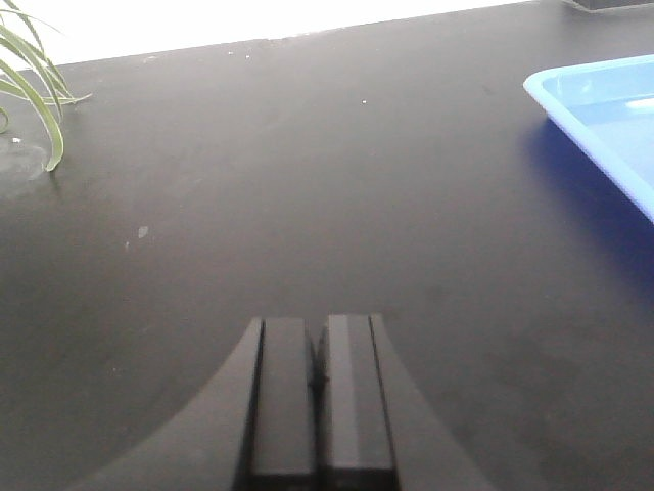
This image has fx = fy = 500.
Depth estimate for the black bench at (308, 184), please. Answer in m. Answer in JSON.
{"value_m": 0.416}

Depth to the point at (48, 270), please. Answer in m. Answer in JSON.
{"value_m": 0.368}

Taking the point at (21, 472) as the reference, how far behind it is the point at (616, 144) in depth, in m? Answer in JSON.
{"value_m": 0.160}

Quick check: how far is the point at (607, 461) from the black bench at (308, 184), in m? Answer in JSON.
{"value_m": 0.277}

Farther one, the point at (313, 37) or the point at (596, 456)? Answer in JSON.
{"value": "point at (313, 37)"}

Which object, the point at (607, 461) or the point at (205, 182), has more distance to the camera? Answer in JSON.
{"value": "point at (205, 182)"}

